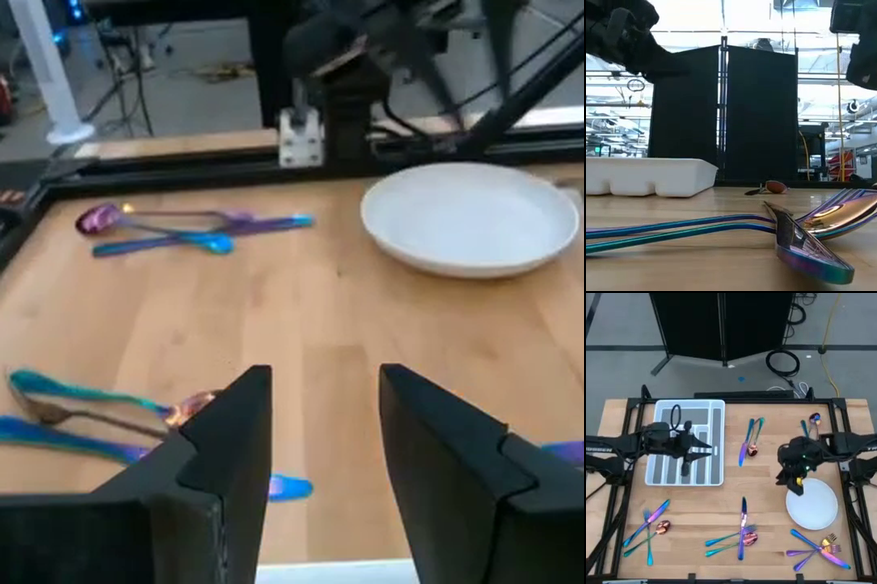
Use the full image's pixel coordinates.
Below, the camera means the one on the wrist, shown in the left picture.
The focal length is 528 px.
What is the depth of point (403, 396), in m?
0.093
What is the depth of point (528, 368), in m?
0.367
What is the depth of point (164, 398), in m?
0.375
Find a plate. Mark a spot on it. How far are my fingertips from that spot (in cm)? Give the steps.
Where the fingertips would meet: pixel (335, 389), depth ~ 11.0 cm
Plate: pixel (468, 219), depth ~ 51.7 cm
Ahead = object depth - fingertip depth = 51.7 - 11.0 = 40.7 cm
Right of the fingertips ~ 16.8 cm
Down from the fingertips ~ -9.5 cm
Total distance = sqrt(ahead**2 + right**2 + down**2) = sqrt(40.7**2 + 16.8**2 + (-9.5)**2) = 45.0 cm
